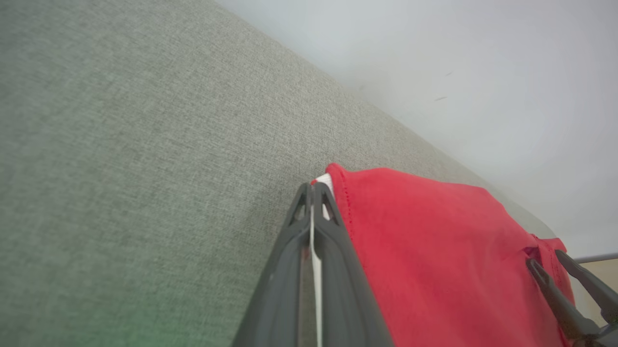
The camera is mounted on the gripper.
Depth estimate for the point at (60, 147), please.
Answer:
Close to 88 mm.
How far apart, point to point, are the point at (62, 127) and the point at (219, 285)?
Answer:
It comes to 93 mm.
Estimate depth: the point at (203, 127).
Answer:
Roughly 128 mm.
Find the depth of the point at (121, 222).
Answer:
Looks like 90 mm.
